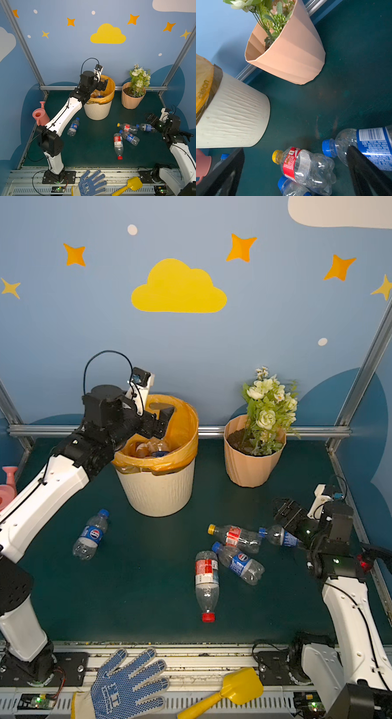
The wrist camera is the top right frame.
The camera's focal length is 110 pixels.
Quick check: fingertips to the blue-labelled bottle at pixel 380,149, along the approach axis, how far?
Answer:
around 3.9 centimeters
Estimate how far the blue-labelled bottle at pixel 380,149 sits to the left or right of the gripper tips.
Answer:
right by 12.6 centimeters
